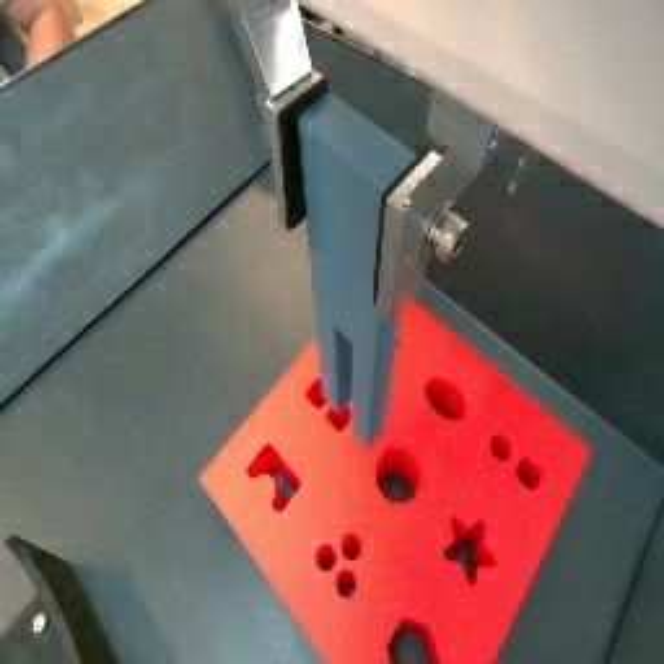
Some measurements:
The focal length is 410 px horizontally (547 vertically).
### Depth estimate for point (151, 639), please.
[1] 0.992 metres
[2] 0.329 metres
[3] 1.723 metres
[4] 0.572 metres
[2]

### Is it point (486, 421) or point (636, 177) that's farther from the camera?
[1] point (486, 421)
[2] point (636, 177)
[1]

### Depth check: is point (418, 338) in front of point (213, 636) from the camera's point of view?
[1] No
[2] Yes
[1]

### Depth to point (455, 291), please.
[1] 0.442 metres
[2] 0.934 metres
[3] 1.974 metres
[1]

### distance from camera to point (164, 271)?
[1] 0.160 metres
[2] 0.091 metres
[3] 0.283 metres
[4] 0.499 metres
[4]

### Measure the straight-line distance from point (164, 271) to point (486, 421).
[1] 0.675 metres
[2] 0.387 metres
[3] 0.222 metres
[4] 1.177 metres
[2]

